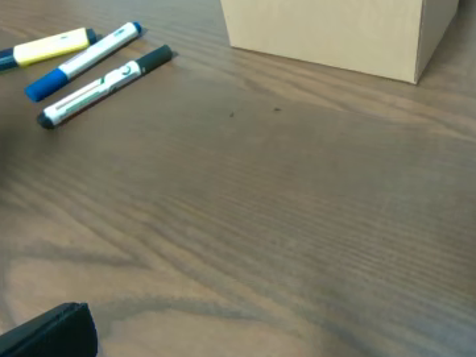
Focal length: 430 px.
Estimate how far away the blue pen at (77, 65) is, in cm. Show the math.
True span ≈ 13.3 cm
Edges: (29, 96), (139, 26)
Span in the image = √((139 − 29)² + (96 − 26)²) = 130 px
Distance = focal length × true span / span in the image = 430 × 13.3 / 130 = 44.0 cm
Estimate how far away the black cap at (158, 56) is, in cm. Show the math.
True span ≈ 3.5 cm
Edges: (139, 67), (171, 50)
Span in the image = √((171 − 139)² + (67 − 50)²) = 36 px
Distance = focal length × true span / span in the image = 430 × 3.5 / 36 = 41.8 cm
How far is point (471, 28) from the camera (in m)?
0.41
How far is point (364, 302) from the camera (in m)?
0.23
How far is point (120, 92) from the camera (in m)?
0.40
